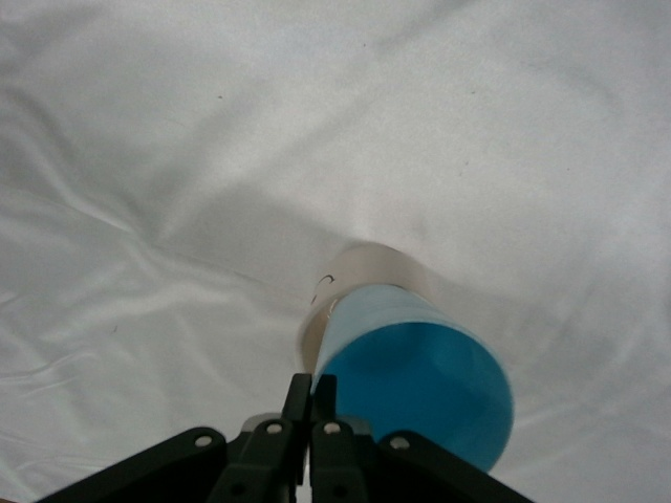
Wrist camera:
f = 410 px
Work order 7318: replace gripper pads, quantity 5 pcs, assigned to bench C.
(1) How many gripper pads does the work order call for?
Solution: 5 pcs
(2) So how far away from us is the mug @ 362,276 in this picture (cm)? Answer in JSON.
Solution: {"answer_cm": 26.3}
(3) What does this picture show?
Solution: A black gripper is at a blue cup, with a pale cup-like object behind it on a wrinkled white cloth.
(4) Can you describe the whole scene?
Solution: A wrinkled white cloth fills most of the view, with soft shadows and a few dark specks on it. Near the bottom, a black gripper meets a cup with a bright blue inside, and a whitish round object with a dark marking sits just behind it.
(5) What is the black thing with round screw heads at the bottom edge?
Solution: It is the gripper, with its two fingers close together.
